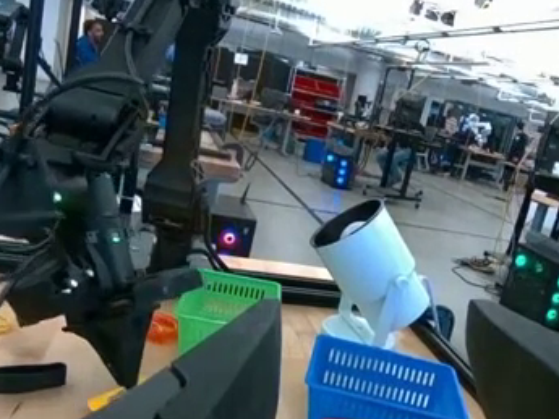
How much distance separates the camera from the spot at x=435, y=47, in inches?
About 199.3 inches from the camera.
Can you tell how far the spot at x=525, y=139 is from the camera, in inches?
200.7 inches or so.
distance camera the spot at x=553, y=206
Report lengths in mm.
3295 millimetres from the camera.
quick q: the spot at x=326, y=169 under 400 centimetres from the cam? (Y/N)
N
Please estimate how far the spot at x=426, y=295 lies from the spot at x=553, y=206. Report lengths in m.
~3.069 metres
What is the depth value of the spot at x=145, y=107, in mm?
About 496 millimetres from the camera.
